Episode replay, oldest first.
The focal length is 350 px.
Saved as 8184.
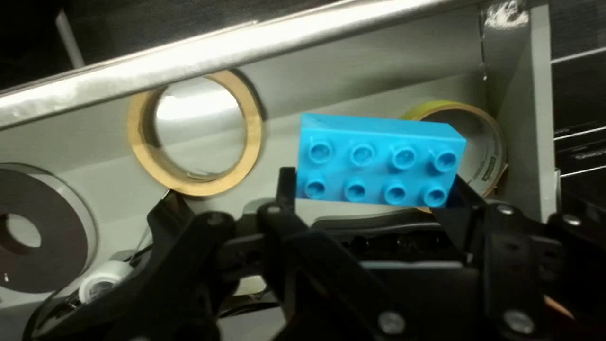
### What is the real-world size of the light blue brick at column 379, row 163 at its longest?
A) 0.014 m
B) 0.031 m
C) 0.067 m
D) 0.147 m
C

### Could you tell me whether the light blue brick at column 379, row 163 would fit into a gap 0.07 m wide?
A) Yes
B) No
A

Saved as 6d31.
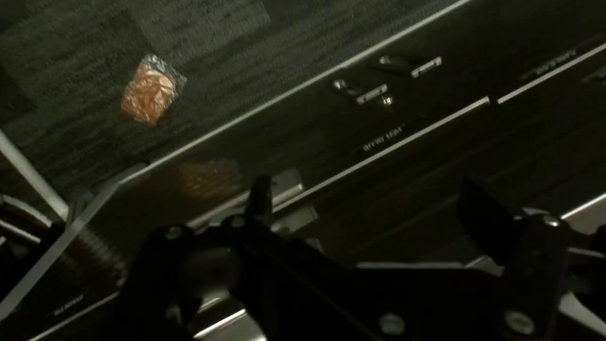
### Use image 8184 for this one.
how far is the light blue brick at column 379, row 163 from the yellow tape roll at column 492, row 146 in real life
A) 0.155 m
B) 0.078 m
A

